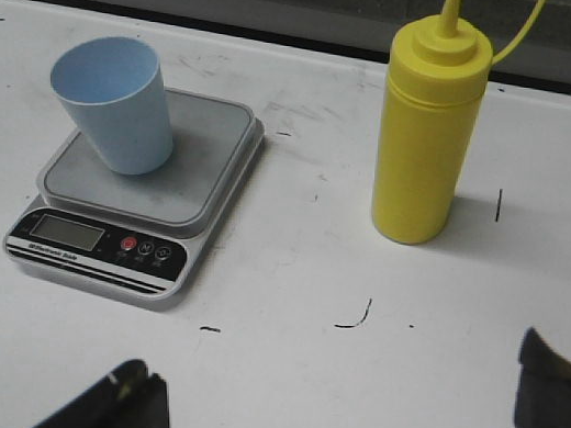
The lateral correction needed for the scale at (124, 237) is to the left.
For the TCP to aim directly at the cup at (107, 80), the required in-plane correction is 17.2 cm to the left and 4.4 cm up.
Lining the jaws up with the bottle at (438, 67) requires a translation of 6.0 cm to the right and 5.7 cm up.
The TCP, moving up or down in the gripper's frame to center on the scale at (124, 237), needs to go 7.0 cm down.
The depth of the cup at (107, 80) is 41.3 cm.
